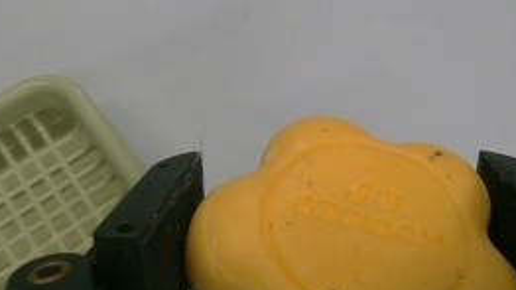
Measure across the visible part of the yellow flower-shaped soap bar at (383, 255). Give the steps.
Actual size: about 5.6 cm
Edge pixels: (188, 255), (501, 255)
Apparent size = 501 - 188 = 313 px
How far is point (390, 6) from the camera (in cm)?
25.8
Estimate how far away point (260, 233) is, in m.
0.073
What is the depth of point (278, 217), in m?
0.074
